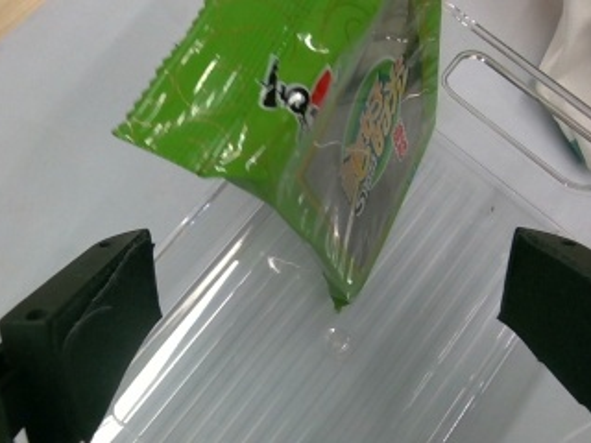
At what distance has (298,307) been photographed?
21.0 cm

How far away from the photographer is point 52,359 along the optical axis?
2.42 inches

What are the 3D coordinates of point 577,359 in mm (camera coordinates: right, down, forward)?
(55, 27, 78)

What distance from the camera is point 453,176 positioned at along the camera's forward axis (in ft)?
0.744

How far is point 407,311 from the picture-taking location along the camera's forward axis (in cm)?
21.3

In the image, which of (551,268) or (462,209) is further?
(462,209)

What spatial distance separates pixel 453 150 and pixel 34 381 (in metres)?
0.222

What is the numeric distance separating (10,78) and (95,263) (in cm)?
21.3

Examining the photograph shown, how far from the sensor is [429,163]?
0.747 ft

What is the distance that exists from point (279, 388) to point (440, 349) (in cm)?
8.6

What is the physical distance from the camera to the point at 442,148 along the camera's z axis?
229mm

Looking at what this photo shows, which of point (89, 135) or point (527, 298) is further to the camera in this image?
point (89, 135)

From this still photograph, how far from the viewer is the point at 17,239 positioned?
0.689 feet

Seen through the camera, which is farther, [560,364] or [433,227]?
[433,227]

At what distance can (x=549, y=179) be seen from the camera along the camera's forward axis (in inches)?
9.00

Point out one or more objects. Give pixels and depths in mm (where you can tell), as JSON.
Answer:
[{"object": "tray", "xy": [416, 353], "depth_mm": 209}, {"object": "green snack bag", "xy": [305, 120]}]

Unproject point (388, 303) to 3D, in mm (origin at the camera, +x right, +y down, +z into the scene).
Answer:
(49, 44, 213)

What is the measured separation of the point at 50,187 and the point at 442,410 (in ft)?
0.783
